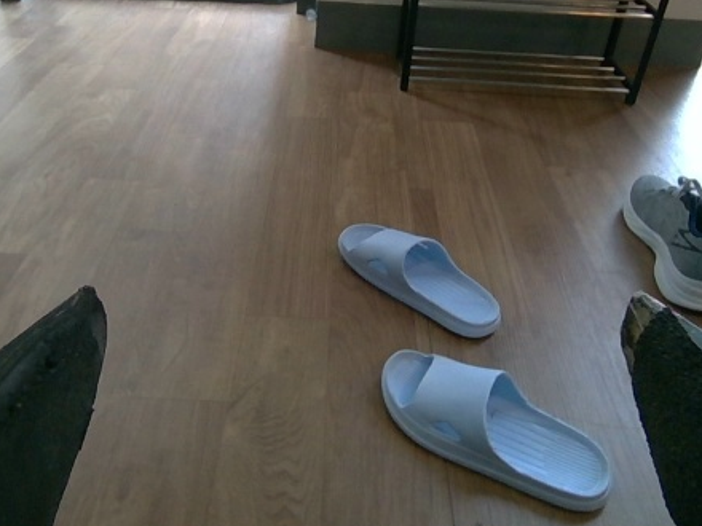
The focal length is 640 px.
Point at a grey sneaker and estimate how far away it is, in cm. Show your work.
Position in the image: (682, 222)
Edges: (663, 294), (697, 182)
Size in the image = sqrt((697 - 663)**2 + (294 - 182)**2) = 117 px
Physical size ~ 14.8 cm
Distance from the camera = focal length * physical size / size in the image = 640 * 14.8 / 117 = 81.0 cm
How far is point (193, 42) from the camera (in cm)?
152.2
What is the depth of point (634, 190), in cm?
87.4
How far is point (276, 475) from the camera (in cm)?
59.5
